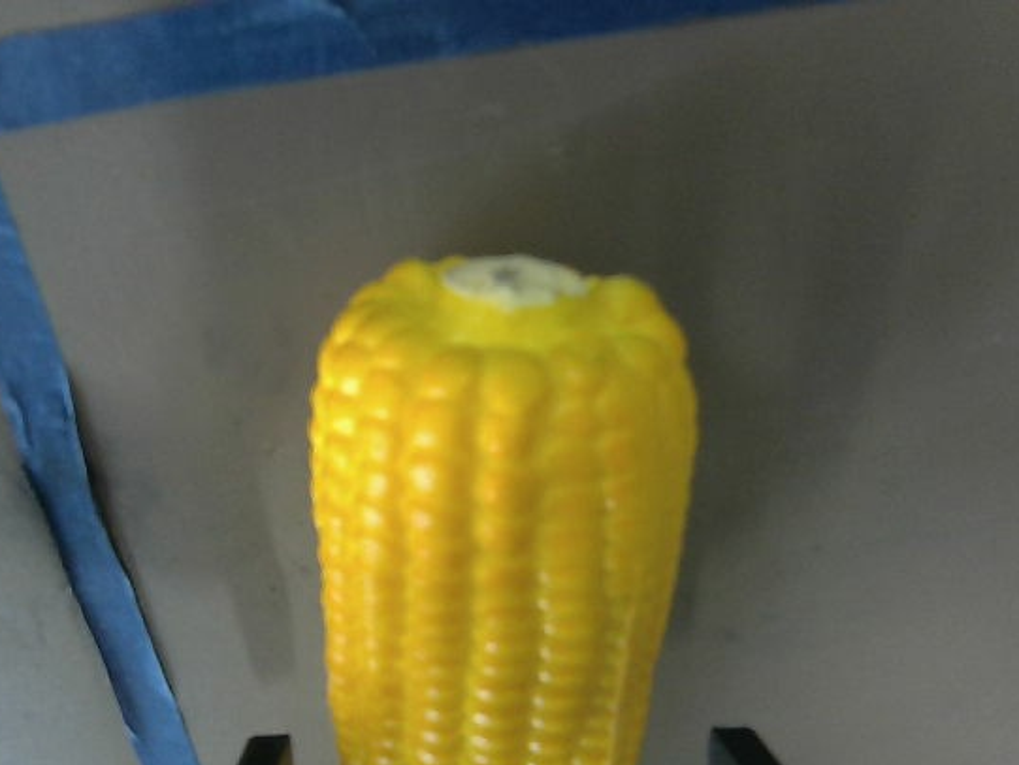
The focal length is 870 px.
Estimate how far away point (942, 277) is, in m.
0.148
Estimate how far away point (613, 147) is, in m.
0.126
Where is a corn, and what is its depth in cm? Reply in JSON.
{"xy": [505, 400], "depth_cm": 9.6}
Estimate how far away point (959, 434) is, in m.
0.167
